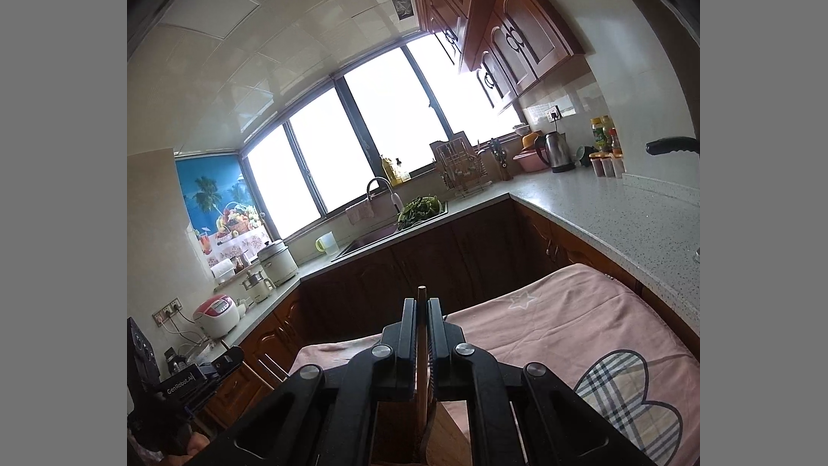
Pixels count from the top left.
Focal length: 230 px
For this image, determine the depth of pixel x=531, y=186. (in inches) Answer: 40.1
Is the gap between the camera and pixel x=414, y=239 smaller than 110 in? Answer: Yes
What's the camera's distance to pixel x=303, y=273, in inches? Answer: 60.3
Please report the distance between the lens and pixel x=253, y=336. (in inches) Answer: 35.7
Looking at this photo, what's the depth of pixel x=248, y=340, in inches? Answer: 34.0
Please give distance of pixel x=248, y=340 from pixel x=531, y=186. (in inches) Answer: 63.5
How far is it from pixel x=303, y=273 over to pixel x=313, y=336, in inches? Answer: 17.9
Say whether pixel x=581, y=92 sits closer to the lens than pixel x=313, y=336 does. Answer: Yes
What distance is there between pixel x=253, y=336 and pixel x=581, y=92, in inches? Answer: 81.0
